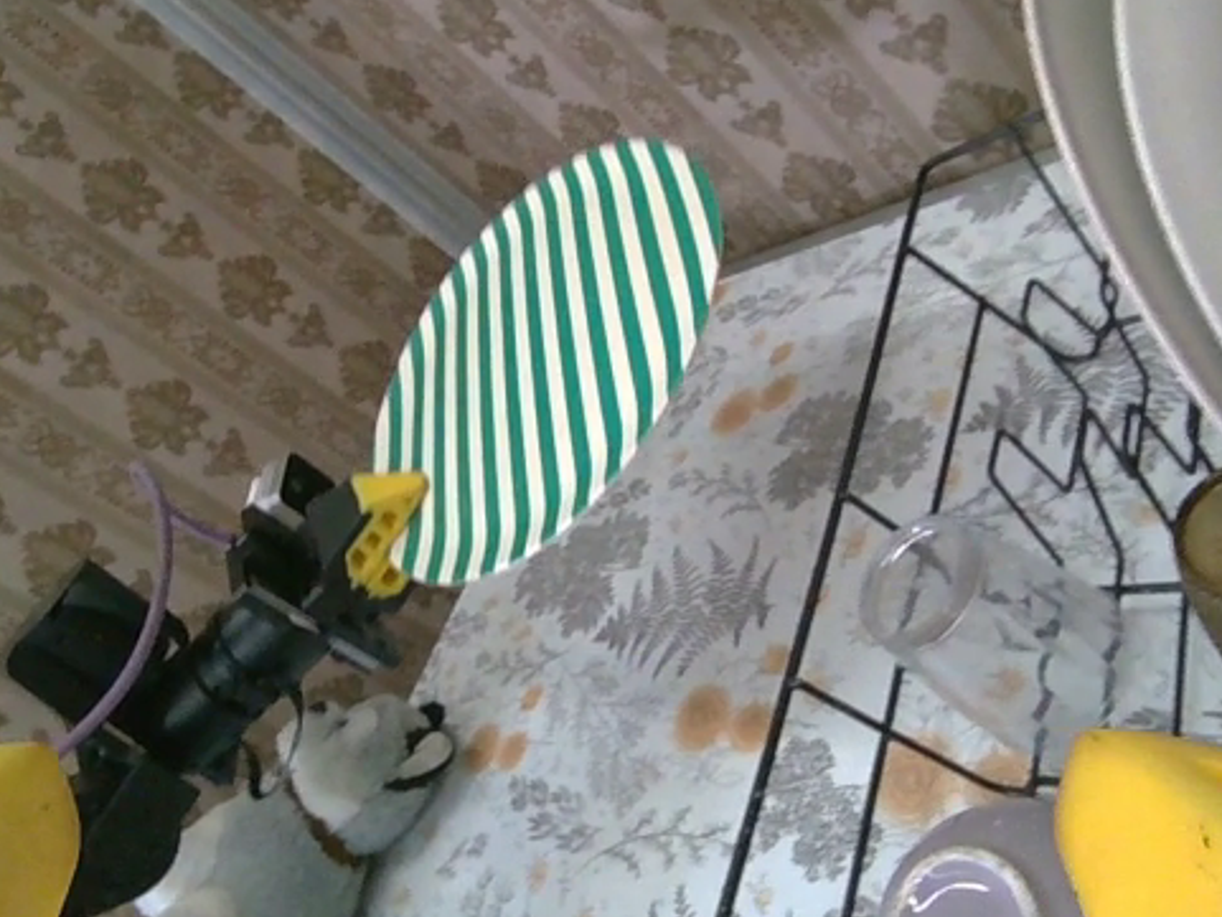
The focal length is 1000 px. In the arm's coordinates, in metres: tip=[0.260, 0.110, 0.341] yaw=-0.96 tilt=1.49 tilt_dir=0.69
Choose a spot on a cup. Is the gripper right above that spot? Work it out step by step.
Cup: at (1017, 641)
Spot straight below the gripper: below the image
Offset right in the image ≈ -0.013 m
Offset up in the image ≈ 0.192 m
Image right, in the arm's axes = (cos(yaw), sin(yaw)) = (cos(-0.96), sin(-0.96)) = (0.574, -0.819)
Image up, in the arm's axes = (-sin(yaw), cos(yaw)) = (0.819, 0.574)
Move = offset right × image right + offset up × image up = -0.013 × (0.574, -0.819) + 0.192 × (0.819, 0.574) = (0.150, 0.121) m
Target = tip + move = (0.260, 0.110) + (0.150, 0.121) = (0.410, 0.231) m
Distance to move = √(0.150² + 0.121²) = 0.193 m
Lined up (within 0.02 m)? 0.193 ≥ 0.02, so no
